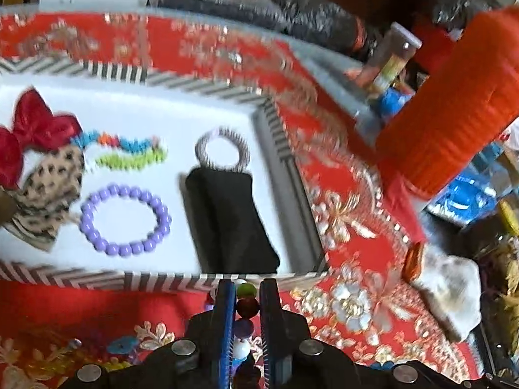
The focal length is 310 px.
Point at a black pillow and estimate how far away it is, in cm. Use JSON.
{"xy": [227, 228], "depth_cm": 21.9}
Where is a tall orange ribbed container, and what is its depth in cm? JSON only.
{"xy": [492, 95], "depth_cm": 24.9}
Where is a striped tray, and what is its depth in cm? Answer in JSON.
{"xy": [131, 101], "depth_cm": 29.9}
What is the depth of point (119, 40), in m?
0.38
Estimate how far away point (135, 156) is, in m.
0.26
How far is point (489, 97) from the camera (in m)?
0.25
